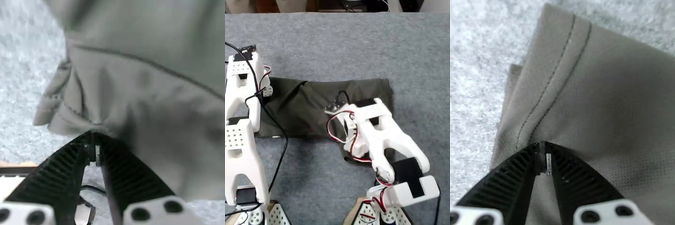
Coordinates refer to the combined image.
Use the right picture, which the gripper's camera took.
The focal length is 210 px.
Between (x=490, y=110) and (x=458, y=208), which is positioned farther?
(x=490, y=110)

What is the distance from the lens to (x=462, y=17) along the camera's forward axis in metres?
0.081

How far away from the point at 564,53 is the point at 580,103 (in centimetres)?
2.5

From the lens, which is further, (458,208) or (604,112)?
(604,112)

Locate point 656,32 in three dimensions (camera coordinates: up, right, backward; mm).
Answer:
(32, 38, -87)

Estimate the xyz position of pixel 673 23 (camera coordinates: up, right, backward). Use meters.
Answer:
(0.035, 0.043, -0.085)

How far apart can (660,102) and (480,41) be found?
3.29 inches

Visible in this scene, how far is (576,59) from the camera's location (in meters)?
0.092

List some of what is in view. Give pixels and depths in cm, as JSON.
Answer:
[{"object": "olive fabric", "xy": [635, 94], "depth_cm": 9.9}]

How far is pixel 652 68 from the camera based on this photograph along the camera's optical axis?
9.3cm

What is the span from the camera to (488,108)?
0.099 metres

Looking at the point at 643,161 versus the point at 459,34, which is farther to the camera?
the point at 643,161

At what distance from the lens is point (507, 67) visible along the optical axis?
9.0 centimetres

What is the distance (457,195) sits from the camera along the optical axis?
131 mm

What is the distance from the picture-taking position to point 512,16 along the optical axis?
81 mm

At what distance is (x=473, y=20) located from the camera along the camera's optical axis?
8.1 centimetres

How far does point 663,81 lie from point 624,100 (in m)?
0.018
